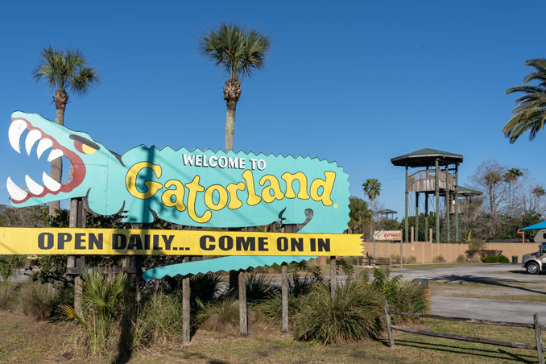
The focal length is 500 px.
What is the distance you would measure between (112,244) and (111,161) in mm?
1782

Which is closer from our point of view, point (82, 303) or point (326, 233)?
point (82, 303)

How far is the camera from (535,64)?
18.5 m

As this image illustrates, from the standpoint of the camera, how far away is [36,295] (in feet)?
42.7

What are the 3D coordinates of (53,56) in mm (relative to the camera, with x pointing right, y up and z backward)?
(-9162, 5218, -21378)

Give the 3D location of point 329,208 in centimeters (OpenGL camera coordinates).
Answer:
(142, -66, -1255)

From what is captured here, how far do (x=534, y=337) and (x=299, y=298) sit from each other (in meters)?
5.45

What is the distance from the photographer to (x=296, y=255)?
39.1 feet

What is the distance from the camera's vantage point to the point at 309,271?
14.0 meters

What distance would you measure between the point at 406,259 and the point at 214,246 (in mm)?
37553

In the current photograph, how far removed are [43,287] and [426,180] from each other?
4526cm

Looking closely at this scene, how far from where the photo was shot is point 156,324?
10.5 meters

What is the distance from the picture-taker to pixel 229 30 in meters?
17.8

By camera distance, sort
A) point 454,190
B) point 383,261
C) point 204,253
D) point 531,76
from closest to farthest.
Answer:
point 204,253, point 531,76, point 383,261, point 454,190

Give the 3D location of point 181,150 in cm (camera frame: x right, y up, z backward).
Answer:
(-206, 71, -1144)

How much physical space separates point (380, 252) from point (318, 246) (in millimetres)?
39779

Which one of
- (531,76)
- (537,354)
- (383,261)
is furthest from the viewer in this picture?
(383,261)

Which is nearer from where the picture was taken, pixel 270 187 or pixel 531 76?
pixel 270 187

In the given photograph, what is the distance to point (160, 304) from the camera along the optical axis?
35.7ft

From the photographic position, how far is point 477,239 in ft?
169

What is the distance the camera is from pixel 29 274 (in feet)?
43.5

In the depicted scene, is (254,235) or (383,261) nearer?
(254,235)

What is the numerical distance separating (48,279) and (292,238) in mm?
6337
